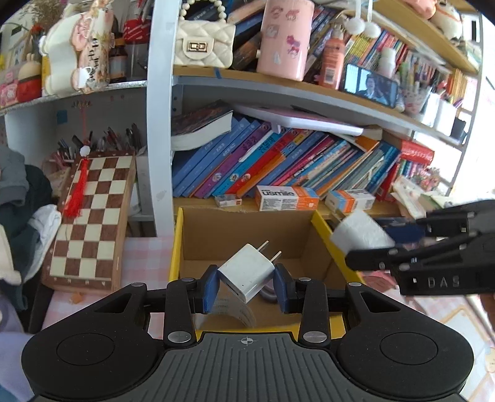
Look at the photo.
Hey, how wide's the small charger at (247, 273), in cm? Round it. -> 3
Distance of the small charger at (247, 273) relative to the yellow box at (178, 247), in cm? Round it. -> 19
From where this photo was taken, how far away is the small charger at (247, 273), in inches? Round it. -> 5
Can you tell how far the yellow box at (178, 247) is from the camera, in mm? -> 297
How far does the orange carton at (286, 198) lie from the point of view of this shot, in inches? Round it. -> 20
